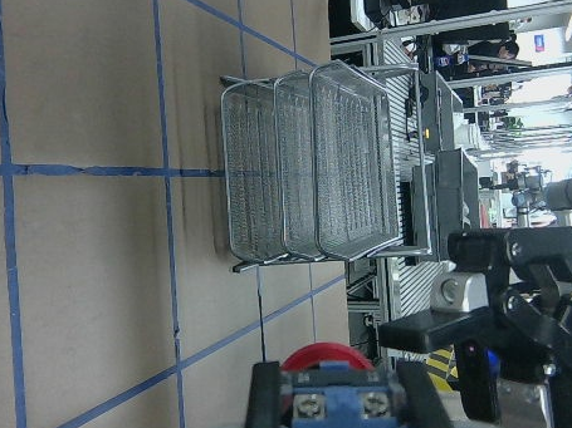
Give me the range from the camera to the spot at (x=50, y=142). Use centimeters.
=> 54.4 centimetres.
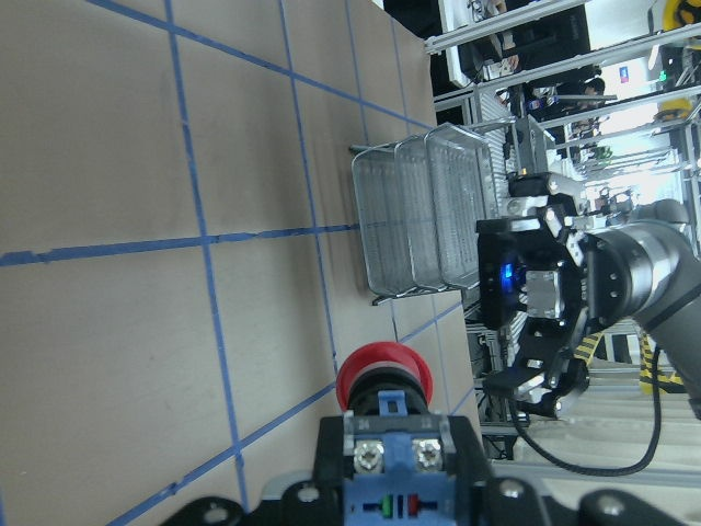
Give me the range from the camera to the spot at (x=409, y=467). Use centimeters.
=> 11.8 centimetres.
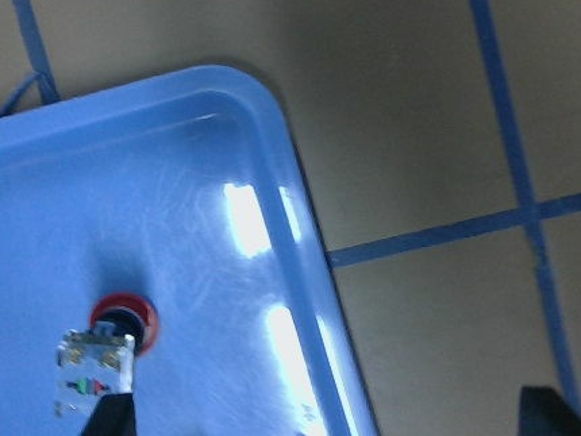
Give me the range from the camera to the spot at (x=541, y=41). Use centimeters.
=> 31.3 centimetres.
